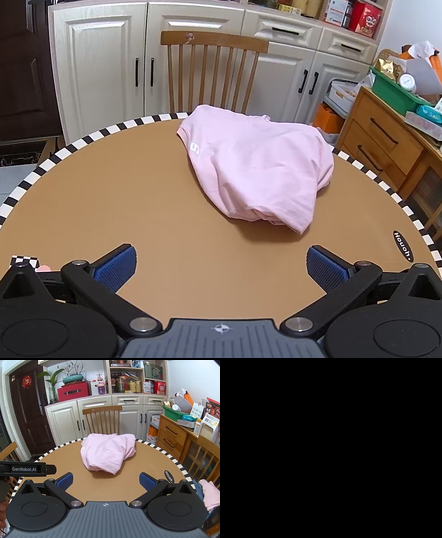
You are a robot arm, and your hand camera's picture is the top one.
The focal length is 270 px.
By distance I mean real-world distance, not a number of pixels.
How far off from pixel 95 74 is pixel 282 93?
0.980 metres

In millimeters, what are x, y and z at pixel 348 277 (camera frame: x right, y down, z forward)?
(49, 38, 89)

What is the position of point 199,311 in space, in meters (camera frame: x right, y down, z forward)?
(-0.028, 0.171, 0.315)

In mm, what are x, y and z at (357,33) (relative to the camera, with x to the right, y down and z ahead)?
(769, -834, 1209)

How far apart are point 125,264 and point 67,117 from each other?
1.426 metres

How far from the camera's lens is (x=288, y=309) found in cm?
32.9

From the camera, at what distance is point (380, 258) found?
410 millimetres

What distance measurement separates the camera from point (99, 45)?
3.428 feet

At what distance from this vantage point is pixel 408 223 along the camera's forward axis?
48.5cm

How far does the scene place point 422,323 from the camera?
47 millimetres

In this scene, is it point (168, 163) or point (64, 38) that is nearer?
point (168, 163)

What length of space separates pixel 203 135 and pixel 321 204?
0.282 meters

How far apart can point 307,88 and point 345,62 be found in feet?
0.941

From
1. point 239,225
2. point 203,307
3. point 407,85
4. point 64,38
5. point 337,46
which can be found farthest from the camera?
point 337,46

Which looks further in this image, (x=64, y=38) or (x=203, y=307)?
(x=64, y=38)

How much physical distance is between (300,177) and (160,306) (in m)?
0.313

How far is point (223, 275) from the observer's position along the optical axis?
36.1 cm

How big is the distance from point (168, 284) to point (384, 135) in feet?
3.183

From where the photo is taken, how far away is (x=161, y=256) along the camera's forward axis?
37.2cm

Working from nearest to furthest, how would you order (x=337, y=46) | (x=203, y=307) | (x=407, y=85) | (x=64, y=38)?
(x=203, y=307) → (x=407, y=85) → (x=64, y=38) → (x=337, y=46)

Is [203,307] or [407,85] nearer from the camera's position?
[203,307]

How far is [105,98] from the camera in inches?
48.30

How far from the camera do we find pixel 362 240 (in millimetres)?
439
